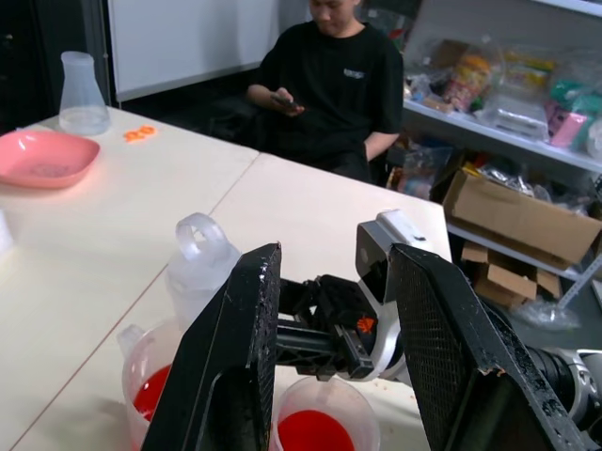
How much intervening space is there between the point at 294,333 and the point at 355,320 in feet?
0.135

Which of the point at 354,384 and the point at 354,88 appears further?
the point at 354,88

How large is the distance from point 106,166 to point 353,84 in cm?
85.1

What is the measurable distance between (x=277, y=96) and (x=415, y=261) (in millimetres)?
1151

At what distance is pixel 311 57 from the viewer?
122.6 cm

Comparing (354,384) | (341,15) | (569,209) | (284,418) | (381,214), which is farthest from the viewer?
(569,209)

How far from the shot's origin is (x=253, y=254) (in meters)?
0.093

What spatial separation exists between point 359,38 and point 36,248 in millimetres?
1101

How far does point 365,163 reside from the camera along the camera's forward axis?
3.823 ft

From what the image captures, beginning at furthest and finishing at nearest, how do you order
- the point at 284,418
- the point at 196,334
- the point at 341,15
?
the point at 341,15
the point at 284,418
the point at 196,334

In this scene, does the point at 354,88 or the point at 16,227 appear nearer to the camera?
the point at 16,227

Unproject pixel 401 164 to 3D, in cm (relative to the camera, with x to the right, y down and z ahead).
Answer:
(32.7, -19.8, 118.0)

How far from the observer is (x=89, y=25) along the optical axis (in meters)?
0.917

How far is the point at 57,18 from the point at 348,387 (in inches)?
44.05

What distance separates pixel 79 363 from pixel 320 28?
1.183m

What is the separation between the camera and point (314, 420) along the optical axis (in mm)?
301

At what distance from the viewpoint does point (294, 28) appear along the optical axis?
1.274 m

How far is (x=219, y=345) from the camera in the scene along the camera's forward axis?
6.5 cm

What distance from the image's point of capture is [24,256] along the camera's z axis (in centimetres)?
43.8

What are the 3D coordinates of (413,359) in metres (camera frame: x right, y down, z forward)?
(0.027, 0.031, 0.085)

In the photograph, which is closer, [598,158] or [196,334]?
[196,334]

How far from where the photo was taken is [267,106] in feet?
4.165

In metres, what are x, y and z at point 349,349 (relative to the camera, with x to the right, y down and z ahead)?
(0.030, 0.070, 0.214)
